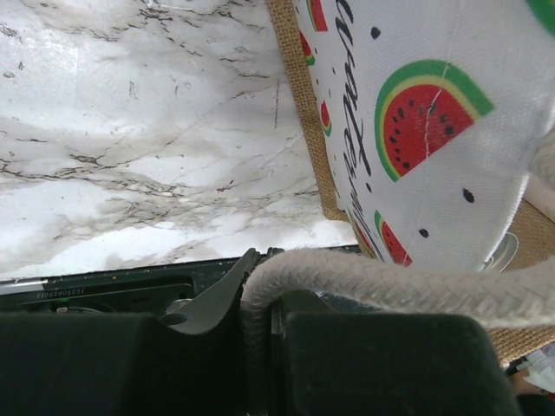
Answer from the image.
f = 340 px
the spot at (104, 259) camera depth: 25.5 cm
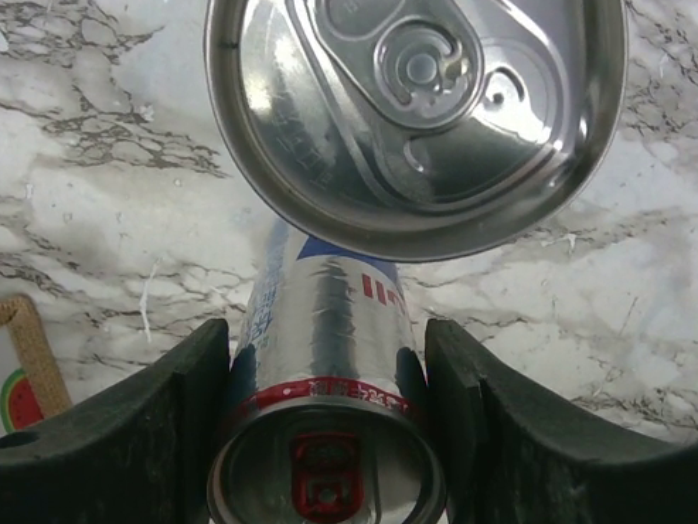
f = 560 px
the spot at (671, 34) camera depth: 21.0 cm
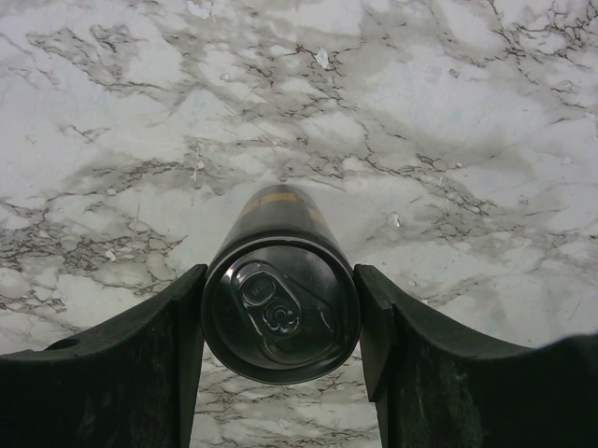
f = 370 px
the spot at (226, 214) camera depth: 26.4 cm
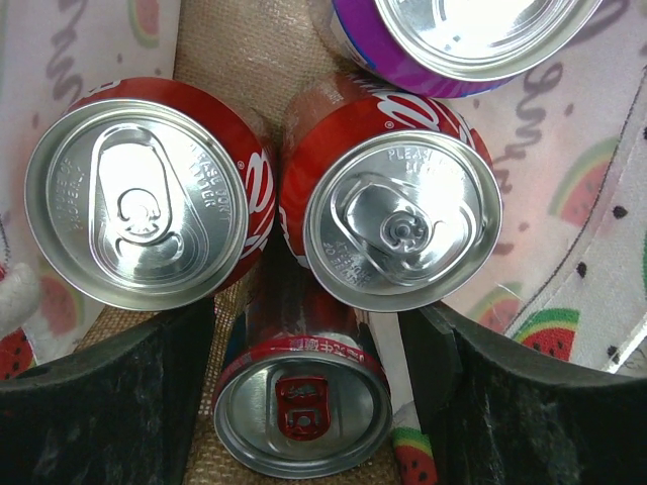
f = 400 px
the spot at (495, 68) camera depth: 8.6 cm
